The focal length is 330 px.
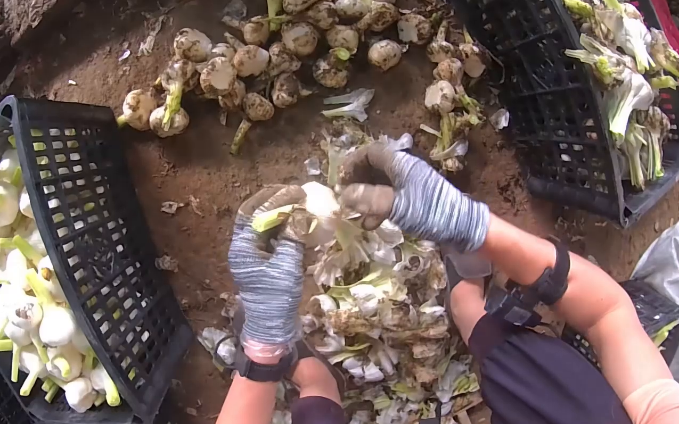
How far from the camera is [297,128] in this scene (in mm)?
477

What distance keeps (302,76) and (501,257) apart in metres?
0.360

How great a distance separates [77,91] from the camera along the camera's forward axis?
0.413 metres

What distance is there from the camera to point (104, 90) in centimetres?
42.6

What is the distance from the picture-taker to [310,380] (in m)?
0.453

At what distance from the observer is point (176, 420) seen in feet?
1.698

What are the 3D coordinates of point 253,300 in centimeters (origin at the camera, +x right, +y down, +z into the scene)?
(-7.4, 7.6, 26.9)

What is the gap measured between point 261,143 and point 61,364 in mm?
412

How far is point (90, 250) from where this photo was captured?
0.326m

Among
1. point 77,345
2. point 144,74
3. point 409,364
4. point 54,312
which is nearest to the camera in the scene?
point 54,312

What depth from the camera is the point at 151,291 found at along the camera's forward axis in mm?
441

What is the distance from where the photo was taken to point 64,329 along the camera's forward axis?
0.802 feet

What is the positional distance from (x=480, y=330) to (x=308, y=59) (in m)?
0.461

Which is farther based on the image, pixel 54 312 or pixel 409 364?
pixel 409 364

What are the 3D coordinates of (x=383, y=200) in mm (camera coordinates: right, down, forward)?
(35, -10, 261)

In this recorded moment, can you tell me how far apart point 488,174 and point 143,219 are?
0.577m

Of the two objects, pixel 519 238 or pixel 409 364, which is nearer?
pixel 519 238

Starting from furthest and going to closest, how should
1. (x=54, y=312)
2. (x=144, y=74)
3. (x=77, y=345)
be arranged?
(x=144, y=74), (x=77, y=345), (x=54, y=312)

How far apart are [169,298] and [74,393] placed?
0.236 metres

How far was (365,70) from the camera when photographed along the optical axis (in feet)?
1.500

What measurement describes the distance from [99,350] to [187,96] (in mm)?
380

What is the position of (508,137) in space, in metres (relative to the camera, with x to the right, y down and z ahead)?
(0.292, -0.133, 0.503)
